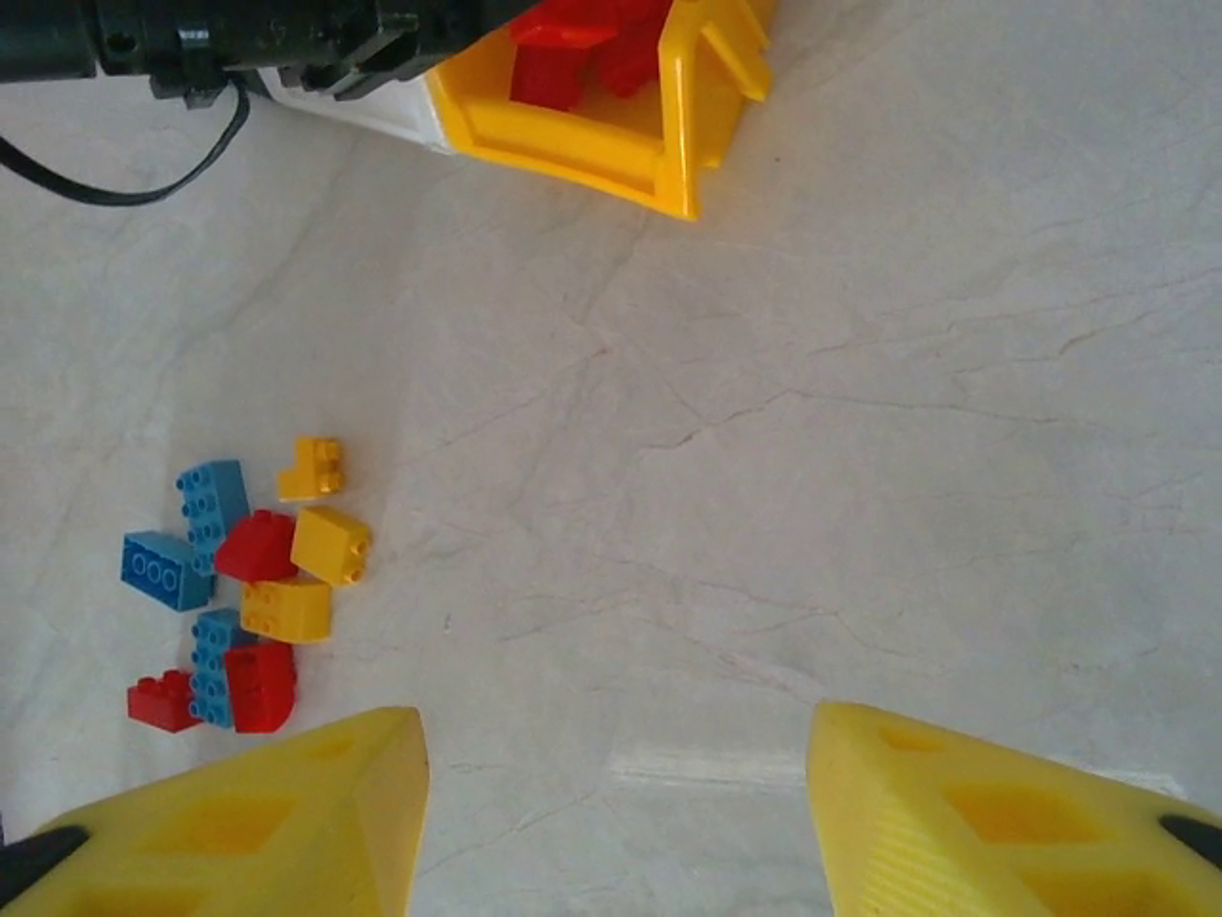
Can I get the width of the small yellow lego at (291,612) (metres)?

0.03

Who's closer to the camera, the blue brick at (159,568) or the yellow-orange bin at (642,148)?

yellow-orange bin

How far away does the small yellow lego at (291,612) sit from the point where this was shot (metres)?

0.41

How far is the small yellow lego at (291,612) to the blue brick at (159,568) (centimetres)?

11

